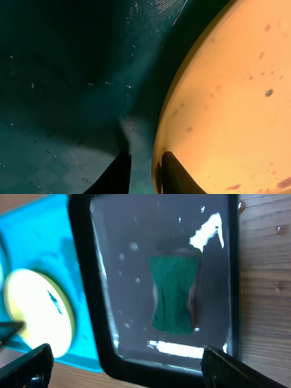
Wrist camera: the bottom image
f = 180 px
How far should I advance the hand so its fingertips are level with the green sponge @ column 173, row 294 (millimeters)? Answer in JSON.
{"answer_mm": 111}
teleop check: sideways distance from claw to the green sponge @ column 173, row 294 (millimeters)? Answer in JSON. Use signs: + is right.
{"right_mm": 53}
